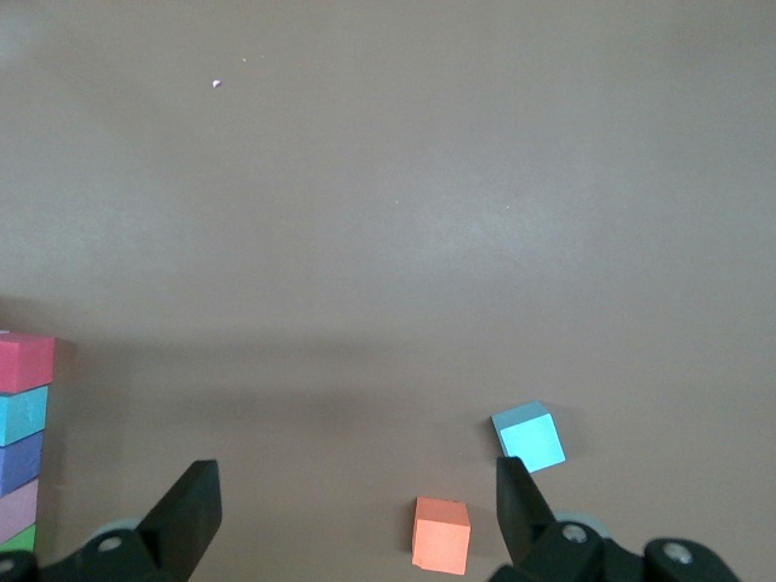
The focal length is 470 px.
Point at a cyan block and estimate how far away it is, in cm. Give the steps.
Pixel: (526, 429)
Edge pixels: (518, 406), (539, 468)
Size in the image = √((539 - 518)² + (468 - 406)²) = 65 px
Real size ≈ 7.5 cm
Distance from the camera = focal length · real size / size in the image = 470 · 7.5 / 65 = 54.2 cm
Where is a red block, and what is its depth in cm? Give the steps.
Pixel: (26, 354)
Edge pixels: (27, 335), (27, 389)
Size in the image = 389 - 335 = 54 px
Real size ≈ 6.7 cm
Distance from the camera = focal length · real size / size in the image = 470 · 6.7 / 54 = 58.3 cm
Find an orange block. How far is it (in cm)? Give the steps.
Pixel: (443, 528)
Edge pixels: (414, 532), (468, 539)
Size in the image = √((468 - 414)² + (539 - 532)²) = 54 px
Real size ≈ 6.4 cm
Distance from the camera = focal length · real size / size in the image = 470 · 6.4 / 54 = 55.7 cm
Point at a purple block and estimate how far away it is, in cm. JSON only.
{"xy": [20, 457], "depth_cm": 58.0}
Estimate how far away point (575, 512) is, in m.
0.576
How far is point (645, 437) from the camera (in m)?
0.587
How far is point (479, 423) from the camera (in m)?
0.594
